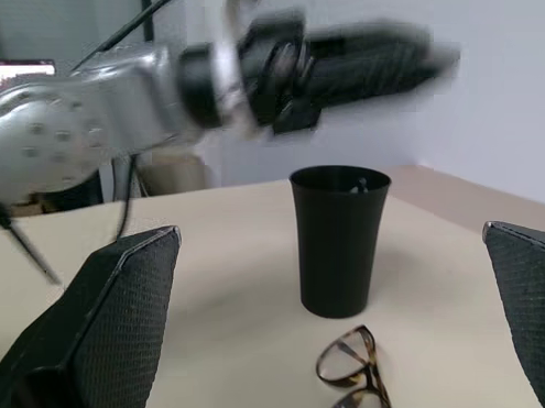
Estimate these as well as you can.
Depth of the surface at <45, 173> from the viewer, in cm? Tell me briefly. 23.8 cm, roughly.
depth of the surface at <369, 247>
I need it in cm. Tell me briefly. It's roughly 34.7 cm from the lens.
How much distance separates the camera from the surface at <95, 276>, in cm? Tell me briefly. It's about 7.1 cm away.
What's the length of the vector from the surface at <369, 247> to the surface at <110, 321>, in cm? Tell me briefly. approx 29.8 cm
